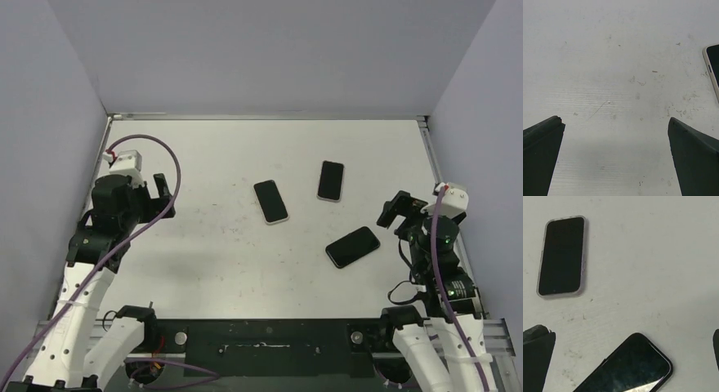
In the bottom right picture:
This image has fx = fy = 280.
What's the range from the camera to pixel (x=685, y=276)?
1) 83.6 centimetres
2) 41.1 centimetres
2)
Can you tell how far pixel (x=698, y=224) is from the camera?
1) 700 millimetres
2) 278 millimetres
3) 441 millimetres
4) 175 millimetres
3)
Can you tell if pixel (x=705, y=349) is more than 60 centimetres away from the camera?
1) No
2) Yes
1)
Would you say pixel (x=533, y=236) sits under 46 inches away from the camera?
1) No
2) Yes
2)
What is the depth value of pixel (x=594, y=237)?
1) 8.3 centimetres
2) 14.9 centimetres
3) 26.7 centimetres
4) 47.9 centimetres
4)
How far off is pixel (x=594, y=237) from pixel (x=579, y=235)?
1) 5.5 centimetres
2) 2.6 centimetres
2)
